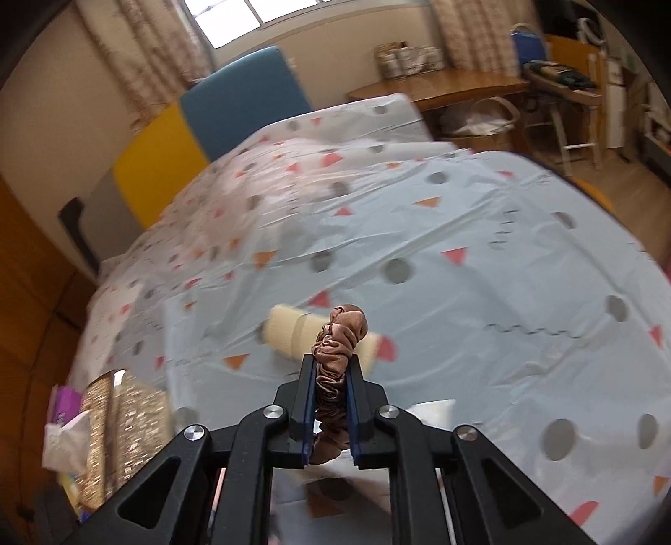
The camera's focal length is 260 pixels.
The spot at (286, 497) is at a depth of 0.162 m.
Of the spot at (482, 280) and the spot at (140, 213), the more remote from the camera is the spot at (140, 213).
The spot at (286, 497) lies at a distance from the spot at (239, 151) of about 0.744 m.
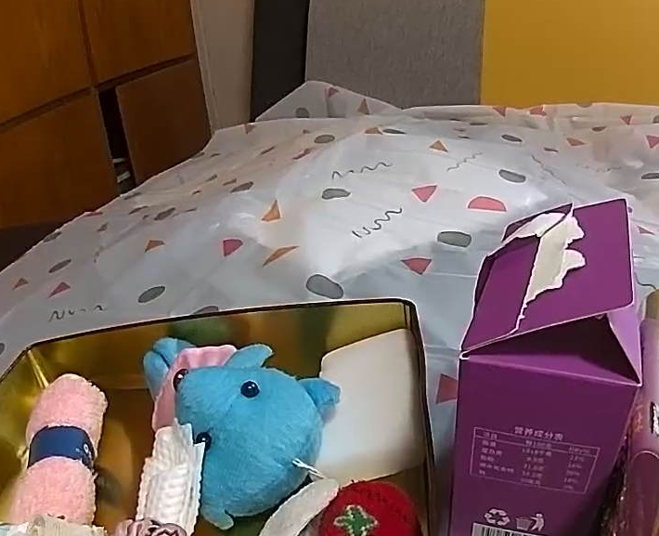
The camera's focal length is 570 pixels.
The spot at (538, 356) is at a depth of 0.170 m.
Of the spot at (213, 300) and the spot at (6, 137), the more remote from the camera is the spot at (6, 137).
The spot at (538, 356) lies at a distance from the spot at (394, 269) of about 0.313 m.
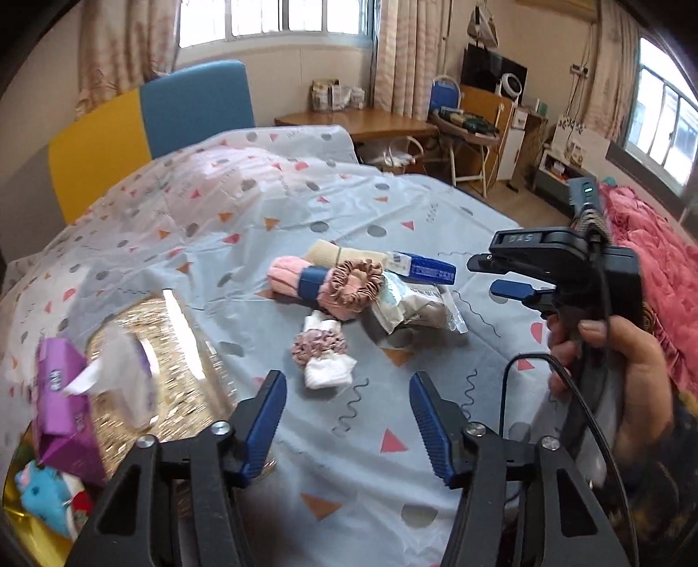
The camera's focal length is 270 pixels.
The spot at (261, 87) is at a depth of 0.882 m.
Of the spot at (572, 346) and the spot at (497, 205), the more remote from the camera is the spot at (497, 205).
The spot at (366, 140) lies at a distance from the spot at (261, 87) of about 0.635 m.
